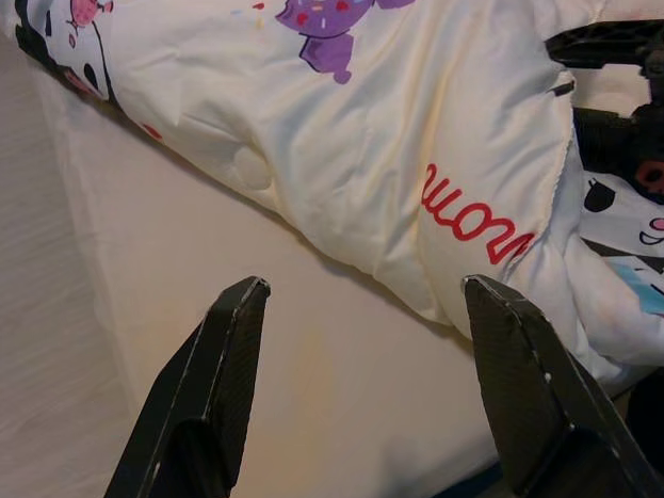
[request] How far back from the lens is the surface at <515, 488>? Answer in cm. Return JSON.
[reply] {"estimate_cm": 7.9}
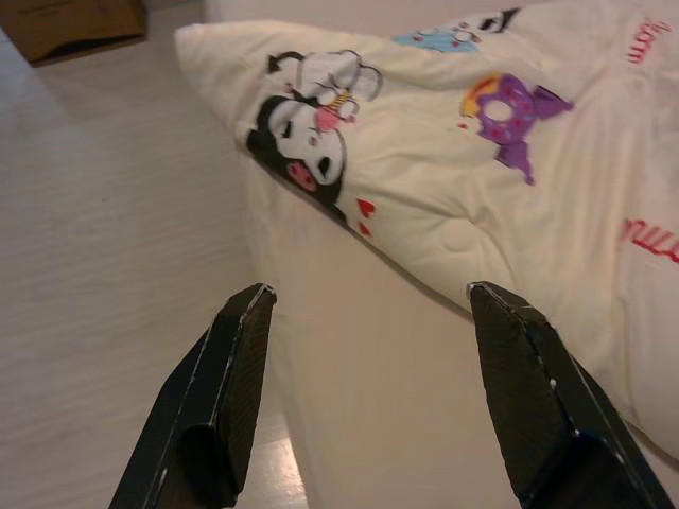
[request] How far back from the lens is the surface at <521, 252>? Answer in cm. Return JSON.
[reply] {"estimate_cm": 40.6}
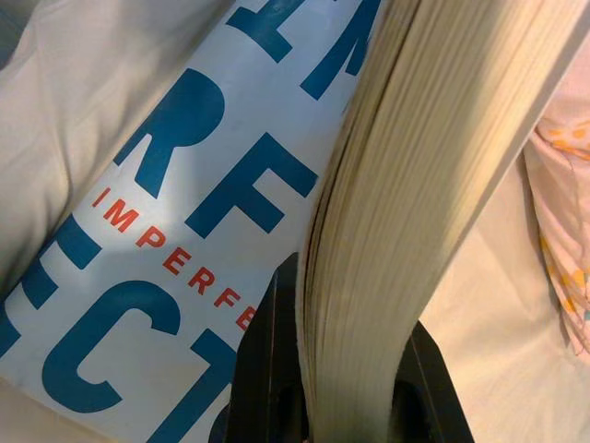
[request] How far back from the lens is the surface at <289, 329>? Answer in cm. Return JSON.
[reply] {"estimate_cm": 7.1}
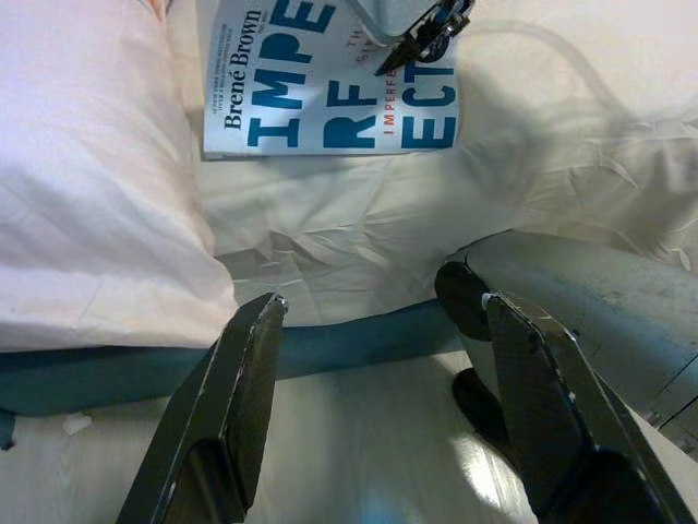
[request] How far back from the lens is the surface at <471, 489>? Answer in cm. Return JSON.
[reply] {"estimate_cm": 60.6}
